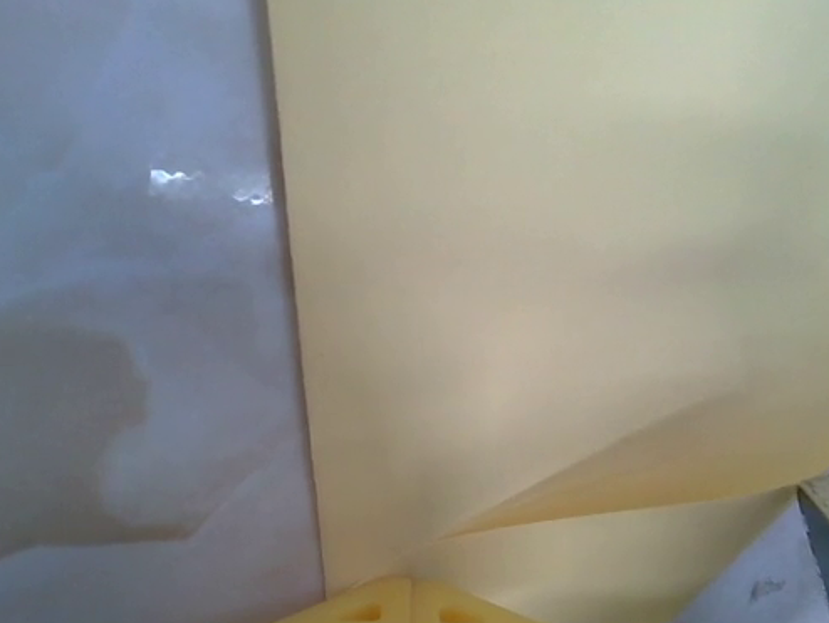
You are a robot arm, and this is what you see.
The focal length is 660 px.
### Compute the x-y correction (end-effector frame, no approach) needed to point the gripper at the paper seen at (561, 172). Answer in cm.
right by 1.9 centimetres; up by 5.8 centimetres

### Along the gripper's pointing direction, how far is the fingertip plane from the paper seen at (561, 172) (cm)?
1.9 centimetres

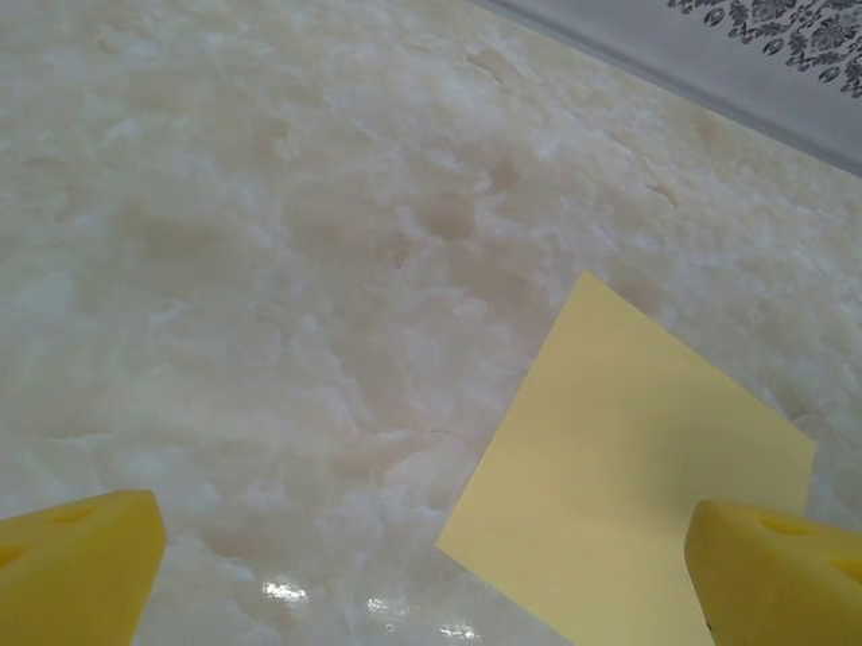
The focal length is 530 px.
### Along the gripper's pointing direction, how far is the fingertip plane from the paper seen at (621, 431) (cm)?
17.1 centimetres

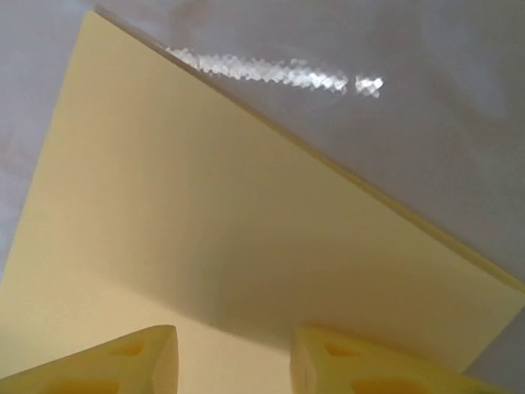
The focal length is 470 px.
### Along the gripper's pointing direction, how far is the fingertip plane from the yellow paper seen at (176, 211) (cm)?
1.5 centimetres

